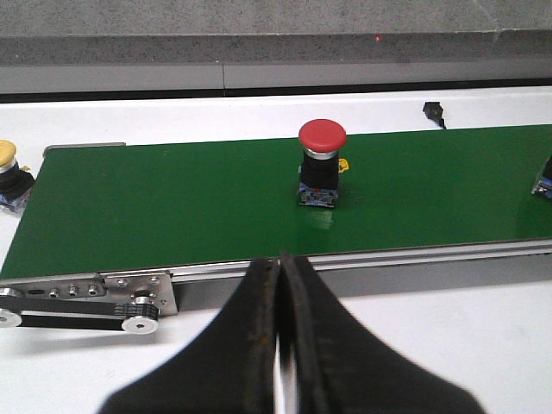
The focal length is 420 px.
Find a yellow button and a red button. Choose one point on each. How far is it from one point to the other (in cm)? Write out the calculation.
Yellow button: at (9, 150), depth ≈ 41.1 cm
Red button: at (323, 135), depth ≈ 33.3 cm
Gap in the image plane ≈ 29.4 cm
Depth gap = 41.1 − 33.3 = 7.8 cm
Straight-line distance = √(gap in the image plane² + depth gap²) = √(29.4² + 7.8²) = 30.4 cm
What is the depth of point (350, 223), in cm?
36.6
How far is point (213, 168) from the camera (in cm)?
40.9
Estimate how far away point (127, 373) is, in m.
0.343
